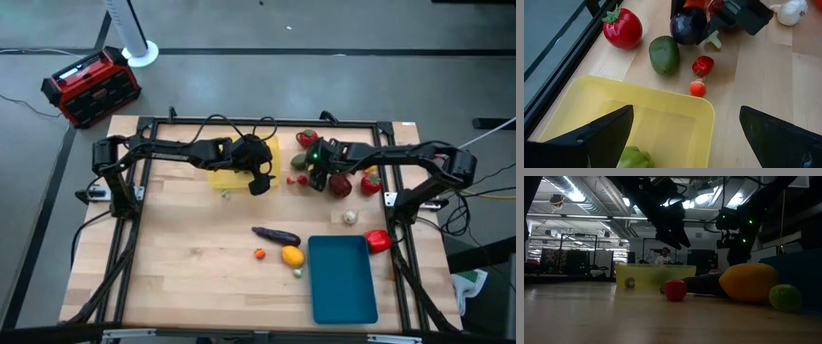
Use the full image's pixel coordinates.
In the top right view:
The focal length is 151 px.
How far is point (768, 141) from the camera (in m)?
0.078
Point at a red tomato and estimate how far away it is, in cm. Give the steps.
Location: (621, 28)
Opposite edges: (611, 44), (633, 13)
Size in pixels = √((633 - 611)² + (44 - 13)²) = 38 px
Physical size ≈ 6.6 cm
Distance from the camera = focal length × physical size / size in pixels = 151 × 6.6 / 38 = 26.2 cm
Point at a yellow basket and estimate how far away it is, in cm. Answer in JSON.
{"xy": [663, 95], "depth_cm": 20.6}
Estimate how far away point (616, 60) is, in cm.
29.1
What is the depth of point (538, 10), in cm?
171.7
